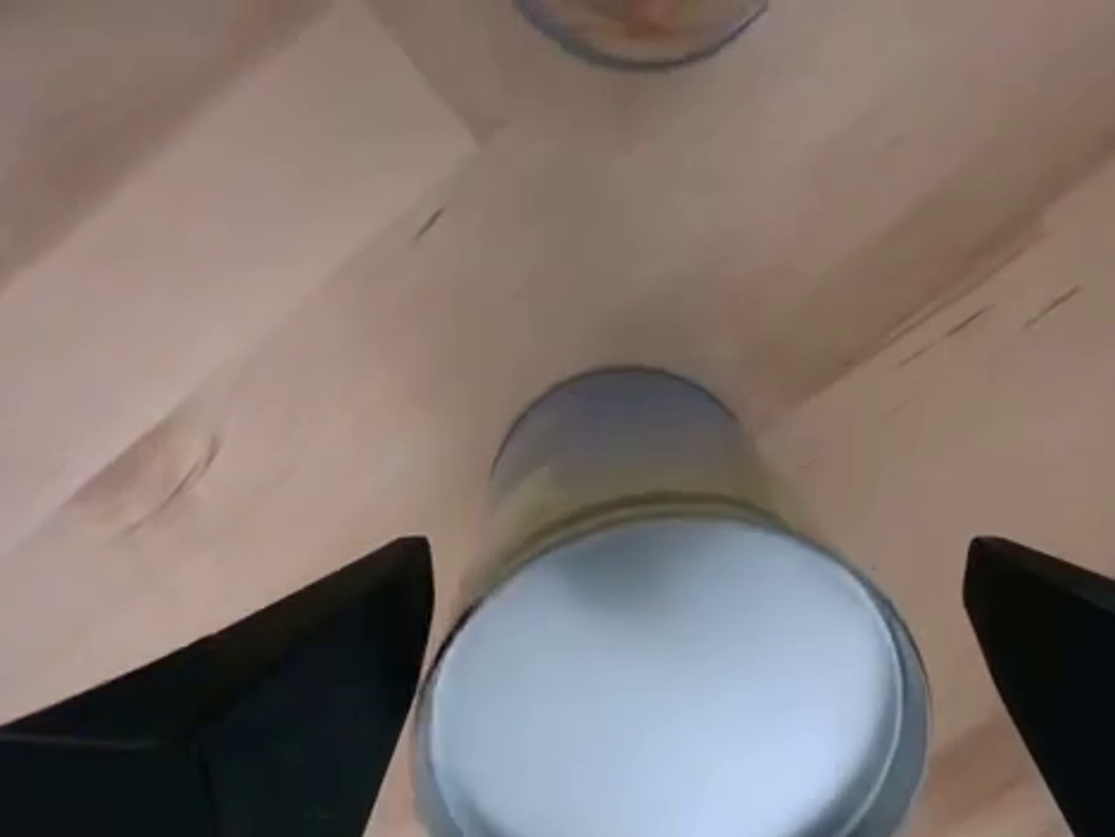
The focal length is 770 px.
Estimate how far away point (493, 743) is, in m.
0.098
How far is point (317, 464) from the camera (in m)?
0.180
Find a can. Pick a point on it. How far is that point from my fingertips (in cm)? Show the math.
Where the fingertips would meet: at (709, 566), depth ≈ 10.9 cm
Can: at (673, 705), depth ≈ 10.0 cm
Forward = object depth − fingertip depth = 10.0 − 10.9 = -0.9 cm
Right of the fingertips ≈ -0.5 cm
Down from the fingertips ≈ 1.7 cm
Total distance = √(forward² + right² + down²) = √((-0.9)² + (-0.5)² + 1.7²) = 2.0 cm
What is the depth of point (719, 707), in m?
0.100
